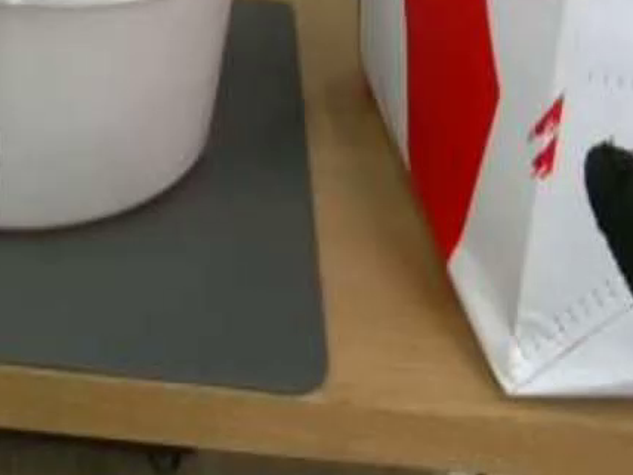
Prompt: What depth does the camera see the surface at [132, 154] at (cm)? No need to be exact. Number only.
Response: 32

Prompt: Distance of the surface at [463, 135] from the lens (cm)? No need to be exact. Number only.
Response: 29

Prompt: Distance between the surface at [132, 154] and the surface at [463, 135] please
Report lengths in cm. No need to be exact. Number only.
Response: 14

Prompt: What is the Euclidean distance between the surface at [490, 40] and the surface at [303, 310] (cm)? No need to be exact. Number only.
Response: 12

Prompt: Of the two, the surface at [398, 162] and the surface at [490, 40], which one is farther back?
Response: surface at [398, 162]

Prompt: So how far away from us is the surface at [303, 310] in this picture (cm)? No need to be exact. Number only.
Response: 32

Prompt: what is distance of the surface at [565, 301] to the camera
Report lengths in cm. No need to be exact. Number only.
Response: 28

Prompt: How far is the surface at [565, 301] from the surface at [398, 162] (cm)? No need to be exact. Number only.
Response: 17

